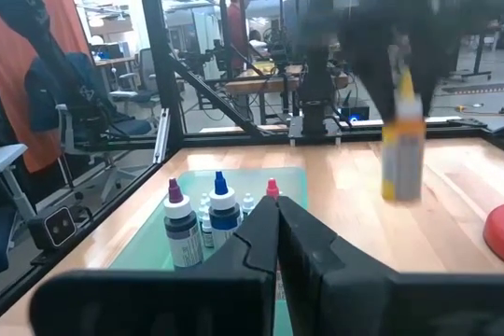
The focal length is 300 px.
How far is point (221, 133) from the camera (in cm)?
83.1
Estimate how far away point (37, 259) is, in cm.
39.6
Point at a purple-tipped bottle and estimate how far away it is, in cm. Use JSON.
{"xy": [177, 221], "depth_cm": 30.9}
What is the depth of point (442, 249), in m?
0.35
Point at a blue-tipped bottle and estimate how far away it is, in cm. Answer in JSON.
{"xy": [220, 209], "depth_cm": 31.6}
